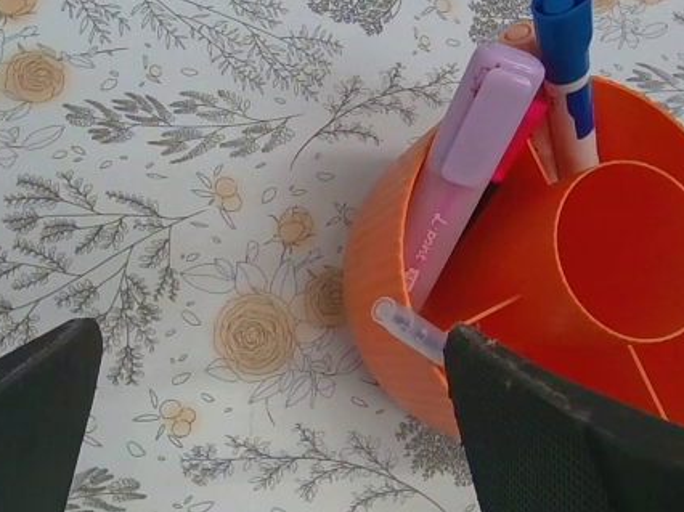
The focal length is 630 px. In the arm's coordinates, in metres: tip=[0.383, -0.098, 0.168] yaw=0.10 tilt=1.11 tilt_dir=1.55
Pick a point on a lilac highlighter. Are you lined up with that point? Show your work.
Lilac highlighter: at (474, 151)
Going straight down, the gripper lands at: (200, 368)
Offset right in the image ≈ 0.077 m
Offset up in the image ≈ 0.066 m
Image right, in the arm's axes = (cos(yaw), sin(yaw)) = (cos(0.10), sin(0.10)) = (0.995, 0.100)
Image up, in the arm's axes = (-sin(yaw), cos(yaw)) = (-0.100, 0.995)
Move = offset right * image right + offset up * image up = 0.077 * (0.995, 0.100) + 0.066 * (-0.100, 0.995) = (0.070, 0.073) m
New position = tip + move = (0.383, -0.098) + (0.070, 0.073) = (0.453, -0.025) m
Distance to move = sqrt(0.070^2 + 0.073^2) = 0.101 m
Lined up (within 0.02 m)? 0.101 >= 0.02, so no
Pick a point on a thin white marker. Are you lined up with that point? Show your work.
Thin white marker: at (408, 333)
Going straight down, the gripper lands at: (200, 368)
Offset right in the image ≈ 0.050 m
Offset up in the image ≈ 0.005 m
Image right, in the arm's axes = (cos(yaw), sin(yaw)) = (cos(0.10), sin(0.10)) = (0.995, 0.100)
Image up, in the arm's axes = (-sin(yaw), cos(yaw)) = (-0.100, 0.995)
Move = offset right * image right + offset up * image up = 0.050 * (0.995, 0.100) + 0.005 * (-0.100, 0.995) = (0.049, 0.010) m
New position = tip + move = (0.383, -0.098) + (0.049, 0.010) = (0.432, -0.088) m
Distance to move = sqrt(0.049^2 + 0.010^2) = 0.050 m
Lined up (within 0.02 m)? 0.050 >= 0.02, so no
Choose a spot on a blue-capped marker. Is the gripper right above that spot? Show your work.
Blue-capped marker: at (564, 39)
Going straight down, the gripper lands at: (200, 368)
Offset right in the image ≈ 0.094 m
Offset up in the image ≈ 0.093 m
Image right, in the arm's axes = (cos(yaw), sin(yaw)) = (cos(0.10), sin(0.10)) = (0.995, 0.100)
Image up, in the arm's axes = (-sin(yaw), cos(yaw)) = (-0.100, 0.995)
Move = offset right * image right + offset up * image up = 0.094 * (0.995, 0.100) + 0.093 * (-0.100, 0.995) = (0.084, 0.102) m
New position = tip + move = (0.383, -0.098) + (0.084, 0.102) = (0.467, 0.004) m
Distance to move = sqrt(0.084^2 + 0.102^2) = 0.132 m
Lined up (within 0.02 m)? 0.132 >= 0.02, so no
